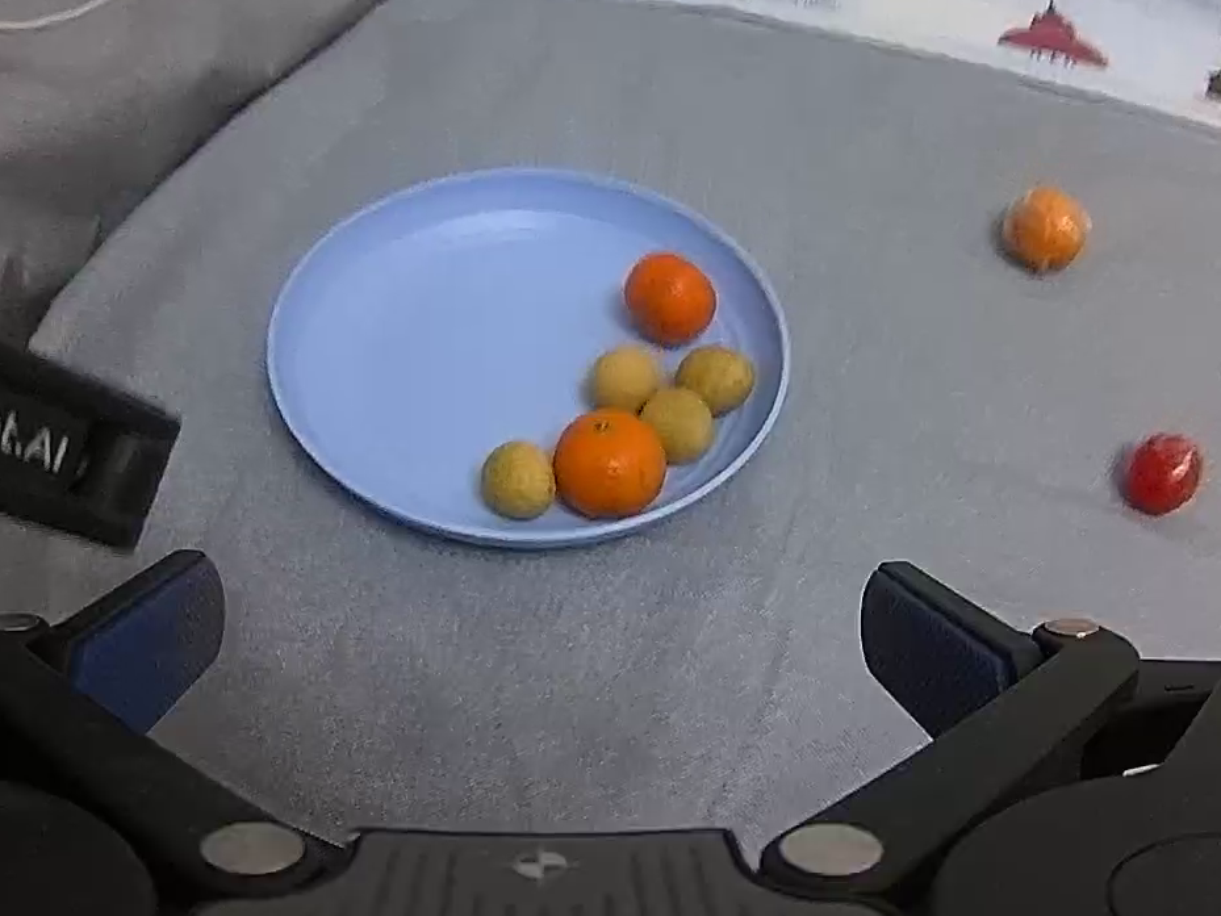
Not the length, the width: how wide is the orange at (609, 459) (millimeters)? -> 37 mm
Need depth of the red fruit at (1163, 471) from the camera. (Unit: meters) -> 0.321 m
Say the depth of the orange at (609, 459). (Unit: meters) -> 0.322 m
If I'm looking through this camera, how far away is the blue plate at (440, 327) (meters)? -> 0.396 m
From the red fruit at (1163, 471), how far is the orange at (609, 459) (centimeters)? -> 21.7 cm
